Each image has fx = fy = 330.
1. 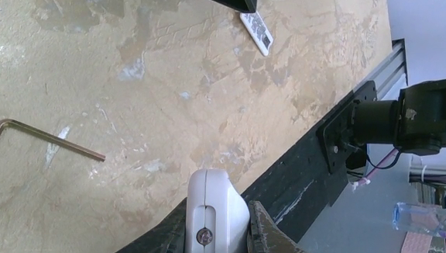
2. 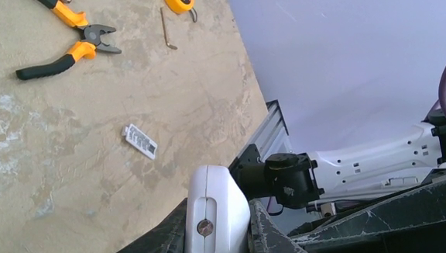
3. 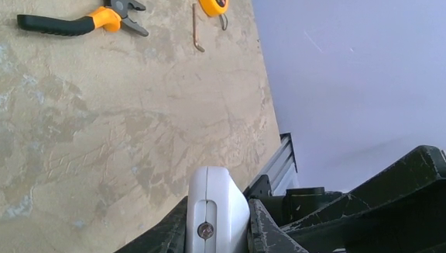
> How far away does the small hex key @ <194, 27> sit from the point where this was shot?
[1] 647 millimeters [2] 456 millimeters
2
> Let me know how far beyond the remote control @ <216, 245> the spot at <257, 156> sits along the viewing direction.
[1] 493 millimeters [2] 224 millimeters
1
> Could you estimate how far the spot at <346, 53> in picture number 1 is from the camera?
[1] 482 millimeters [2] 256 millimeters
1
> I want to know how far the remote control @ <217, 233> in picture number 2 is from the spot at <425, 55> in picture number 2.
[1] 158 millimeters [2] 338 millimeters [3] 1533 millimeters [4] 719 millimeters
4
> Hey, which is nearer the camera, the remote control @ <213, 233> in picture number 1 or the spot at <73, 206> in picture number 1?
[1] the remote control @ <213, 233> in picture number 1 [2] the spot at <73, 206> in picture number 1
1
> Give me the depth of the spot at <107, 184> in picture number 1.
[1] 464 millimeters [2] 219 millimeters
2
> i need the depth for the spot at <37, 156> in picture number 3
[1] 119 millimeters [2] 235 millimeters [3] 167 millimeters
2
